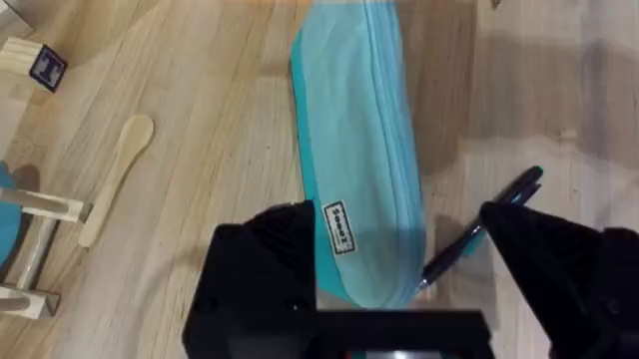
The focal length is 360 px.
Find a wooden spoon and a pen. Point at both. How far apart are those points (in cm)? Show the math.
Wooden spoon: pixel (136, 134), depth ≈ 29.3 cm
Pen: pixel (522, 188), depth ≈ 27.7 cm
Difference across the image ≈ 30.5 cm
Depth difference = 29.3 - 27.7 = 1.6 cm
Total distance = √(difference across the image² + depth difference²) = √(30.5² + 1.6²) = 30.5 cm
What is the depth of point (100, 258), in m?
0.27
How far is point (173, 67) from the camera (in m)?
0.31
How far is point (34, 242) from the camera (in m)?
0.27
